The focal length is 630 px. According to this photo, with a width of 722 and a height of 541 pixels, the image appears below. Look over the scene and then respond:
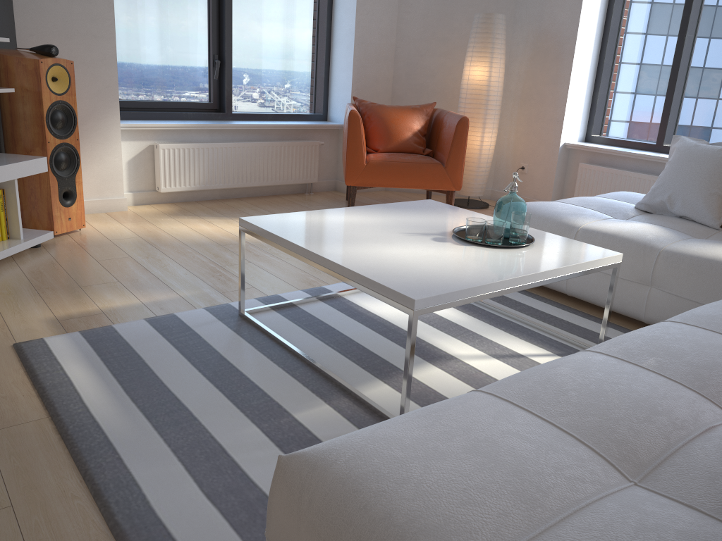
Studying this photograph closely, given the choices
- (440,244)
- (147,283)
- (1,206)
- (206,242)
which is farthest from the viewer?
(206,242)

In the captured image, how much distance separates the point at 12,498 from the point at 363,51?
4.57 metres

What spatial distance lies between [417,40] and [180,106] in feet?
6.94

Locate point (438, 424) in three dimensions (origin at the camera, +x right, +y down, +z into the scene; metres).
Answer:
(0.15, 0.29, 1.18)

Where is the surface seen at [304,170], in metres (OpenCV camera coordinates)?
(-0.48, -0.85, 5.34)

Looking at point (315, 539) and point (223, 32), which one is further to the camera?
point (223, 32)

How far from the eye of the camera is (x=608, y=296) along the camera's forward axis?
2.48m

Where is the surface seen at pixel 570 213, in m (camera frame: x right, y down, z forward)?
(1.07, -0.29, 3.20)

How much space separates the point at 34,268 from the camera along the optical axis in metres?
3.17

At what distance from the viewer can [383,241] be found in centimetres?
237

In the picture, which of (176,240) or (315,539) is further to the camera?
(176,240)

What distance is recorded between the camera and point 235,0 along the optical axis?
196 inches

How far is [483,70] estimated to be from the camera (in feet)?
16.3

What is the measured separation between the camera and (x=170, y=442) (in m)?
1.79

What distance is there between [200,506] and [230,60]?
4.16 m

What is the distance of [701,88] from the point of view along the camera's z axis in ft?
15.2

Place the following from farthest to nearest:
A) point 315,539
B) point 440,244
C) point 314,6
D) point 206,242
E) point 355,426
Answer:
point 314,6
point 206,242
point 440,244
point 355,426
point 315,539

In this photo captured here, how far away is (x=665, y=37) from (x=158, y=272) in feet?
13.5

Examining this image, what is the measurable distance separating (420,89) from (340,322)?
347cm

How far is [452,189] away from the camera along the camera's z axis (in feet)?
15.1

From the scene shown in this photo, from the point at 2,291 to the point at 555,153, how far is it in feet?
13.5

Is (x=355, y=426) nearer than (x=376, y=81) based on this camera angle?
Yes

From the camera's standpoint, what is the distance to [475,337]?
265 centimetres
